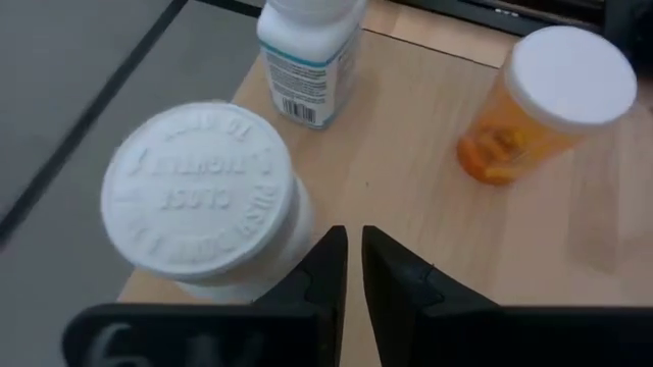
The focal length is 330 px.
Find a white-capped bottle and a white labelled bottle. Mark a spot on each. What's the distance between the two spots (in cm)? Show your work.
White-capped bottle: pixel (199, 199), depth ≈ 8.3 cm
White labelled bottle: pixel (305, 56), depth ≈ 13.6 cm
Difference across the image ≈ 6.1 cm
Depth difference = 13.6 - 8.3 = 5.3 cm
Straight-line distance = √(difference across the image² + depth difference²) = √(6.1² + 5.3²) = 8.1 cm
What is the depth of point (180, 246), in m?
0.08
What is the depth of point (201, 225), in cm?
8.0
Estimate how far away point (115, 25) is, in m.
1.40
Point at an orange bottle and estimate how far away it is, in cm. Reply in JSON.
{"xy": [536, 107], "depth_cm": 12.1}
